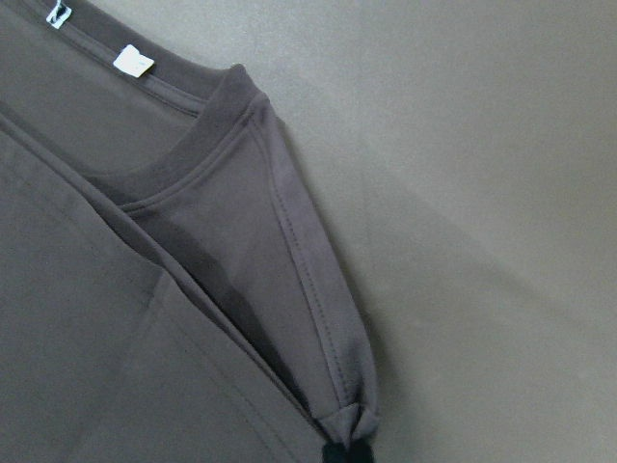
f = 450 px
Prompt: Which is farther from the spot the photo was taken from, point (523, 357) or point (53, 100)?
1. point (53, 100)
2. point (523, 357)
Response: 1

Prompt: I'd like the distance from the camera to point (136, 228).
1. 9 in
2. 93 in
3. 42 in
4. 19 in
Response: 1

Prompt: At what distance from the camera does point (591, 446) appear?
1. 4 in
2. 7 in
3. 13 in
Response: 2

